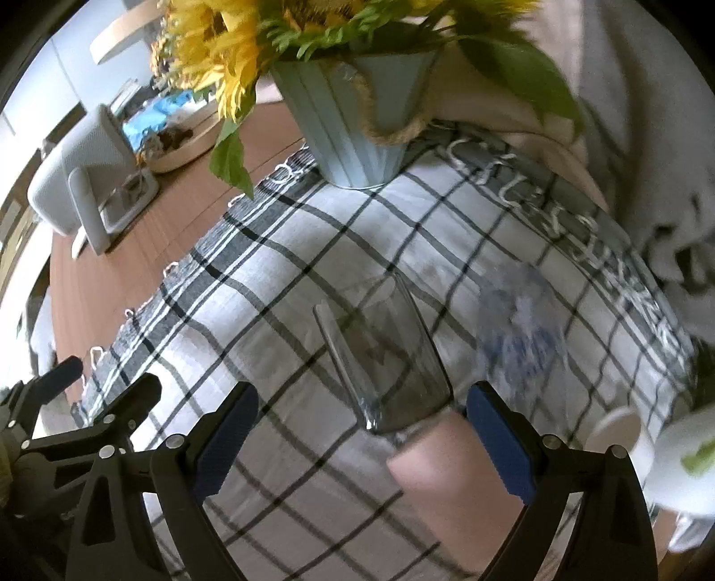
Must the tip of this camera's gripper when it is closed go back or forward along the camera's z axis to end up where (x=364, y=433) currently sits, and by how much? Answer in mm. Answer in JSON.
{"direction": "forward", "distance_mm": 63}

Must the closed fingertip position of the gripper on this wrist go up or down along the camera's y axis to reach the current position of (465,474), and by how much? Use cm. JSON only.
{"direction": "down", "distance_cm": 5.8}

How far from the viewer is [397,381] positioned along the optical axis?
0.676ft

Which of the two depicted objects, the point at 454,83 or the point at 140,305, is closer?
the point at 454,83

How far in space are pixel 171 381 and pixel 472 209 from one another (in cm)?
34.9

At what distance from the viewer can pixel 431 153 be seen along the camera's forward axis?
289mm

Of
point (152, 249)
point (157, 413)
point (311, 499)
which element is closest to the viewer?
point (311, 499)

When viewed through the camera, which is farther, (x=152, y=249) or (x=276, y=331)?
(x=152, y=249)

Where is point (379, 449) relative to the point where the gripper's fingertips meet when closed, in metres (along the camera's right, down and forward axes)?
(0.013, 0.071, 0.058)

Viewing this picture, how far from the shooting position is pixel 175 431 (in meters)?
0.191

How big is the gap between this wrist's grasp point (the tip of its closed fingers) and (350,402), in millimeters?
81

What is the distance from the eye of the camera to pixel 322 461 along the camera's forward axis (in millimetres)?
185

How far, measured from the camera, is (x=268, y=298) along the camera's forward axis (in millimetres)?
233

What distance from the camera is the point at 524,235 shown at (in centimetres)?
25.0

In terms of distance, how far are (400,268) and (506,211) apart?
0.149m

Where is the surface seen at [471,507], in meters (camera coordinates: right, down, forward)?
(0.062, 0.113, 0.116)

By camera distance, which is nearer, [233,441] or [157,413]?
[233,441]

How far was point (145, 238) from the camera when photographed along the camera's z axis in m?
0.280

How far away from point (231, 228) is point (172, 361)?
15.0 cm

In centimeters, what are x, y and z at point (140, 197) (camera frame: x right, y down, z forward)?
(-34.2, -16.9, 29.8)

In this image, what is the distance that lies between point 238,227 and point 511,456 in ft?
0.962

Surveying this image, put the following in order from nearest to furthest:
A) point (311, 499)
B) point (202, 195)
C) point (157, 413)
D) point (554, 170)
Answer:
point (311, 499)
point (157, 413)
point (554, 170)
point (202, 195)

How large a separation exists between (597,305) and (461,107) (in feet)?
0.865

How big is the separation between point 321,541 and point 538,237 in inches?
14.04

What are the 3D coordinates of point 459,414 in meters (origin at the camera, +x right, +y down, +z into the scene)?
(0.061, 0.068, 0.156)

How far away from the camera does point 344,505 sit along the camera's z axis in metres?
0.171

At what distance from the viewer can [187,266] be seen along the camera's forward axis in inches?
9.90
